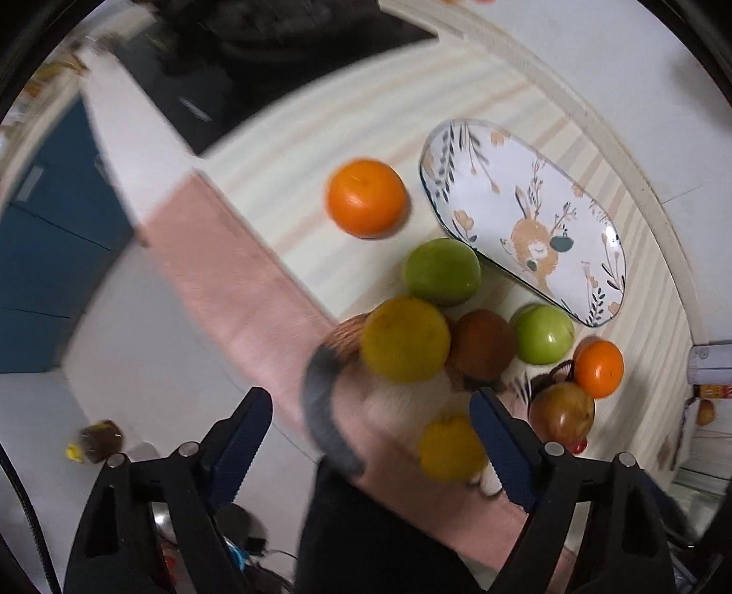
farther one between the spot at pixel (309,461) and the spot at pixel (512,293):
the spot at pixel (309,461)
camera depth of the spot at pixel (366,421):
21.8 cm
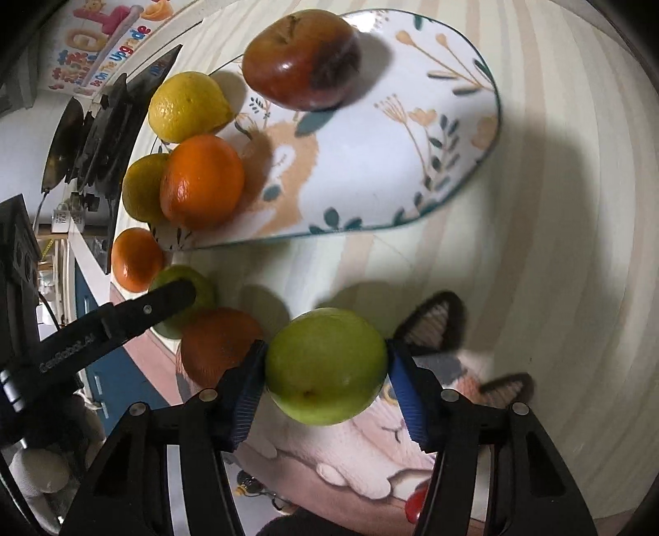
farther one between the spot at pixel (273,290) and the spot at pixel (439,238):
the spot at pixel (273,290)
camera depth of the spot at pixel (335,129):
13.1 cm
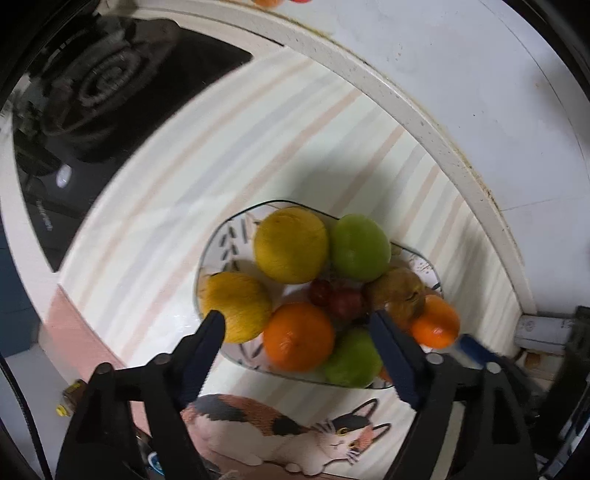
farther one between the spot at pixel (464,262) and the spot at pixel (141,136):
the spot at pixel (464,262)
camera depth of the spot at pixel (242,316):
15.5 cm
